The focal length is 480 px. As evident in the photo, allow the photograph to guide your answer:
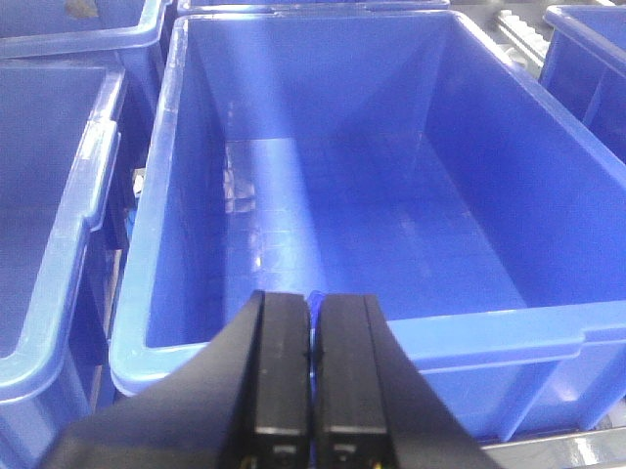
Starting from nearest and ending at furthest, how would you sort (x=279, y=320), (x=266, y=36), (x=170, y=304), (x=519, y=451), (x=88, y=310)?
(x=279, y=320), (x=170, y=304), (x=88, y=310), (x=519, y=451), (x=266, y=36)

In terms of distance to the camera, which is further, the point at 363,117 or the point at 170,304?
the point at 363,117

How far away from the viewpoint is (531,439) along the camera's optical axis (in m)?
0.359

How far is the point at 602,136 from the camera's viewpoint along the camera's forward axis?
0.558 metres

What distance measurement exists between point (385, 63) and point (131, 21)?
1.353ft

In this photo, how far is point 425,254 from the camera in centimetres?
52.0

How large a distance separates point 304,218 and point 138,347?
0.337m

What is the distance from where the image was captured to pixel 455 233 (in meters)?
0.541

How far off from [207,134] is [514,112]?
1.131 feet

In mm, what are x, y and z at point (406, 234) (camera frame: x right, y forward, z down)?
(117, 541, 23)

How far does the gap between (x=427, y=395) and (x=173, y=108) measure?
375 millimetres

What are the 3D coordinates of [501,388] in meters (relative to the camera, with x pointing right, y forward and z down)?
(0.122, 0.298, 0.107)

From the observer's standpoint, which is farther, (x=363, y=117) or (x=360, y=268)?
(x=363, y=117)

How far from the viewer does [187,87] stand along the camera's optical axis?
1.570 feet

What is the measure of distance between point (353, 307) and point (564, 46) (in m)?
0.623

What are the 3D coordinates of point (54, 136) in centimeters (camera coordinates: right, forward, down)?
(-26.1, 51.2, -8.2)

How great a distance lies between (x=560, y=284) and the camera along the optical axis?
1.364 ft

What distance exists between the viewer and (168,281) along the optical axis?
0.307m

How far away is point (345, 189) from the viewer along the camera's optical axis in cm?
60.0

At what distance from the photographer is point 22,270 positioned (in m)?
0.496

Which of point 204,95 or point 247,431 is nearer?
point 247,431

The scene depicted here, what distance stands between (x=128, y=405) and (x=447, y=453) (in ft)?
0.147

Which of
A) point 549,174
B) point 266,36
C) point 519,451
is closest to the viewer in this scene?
point 519,451
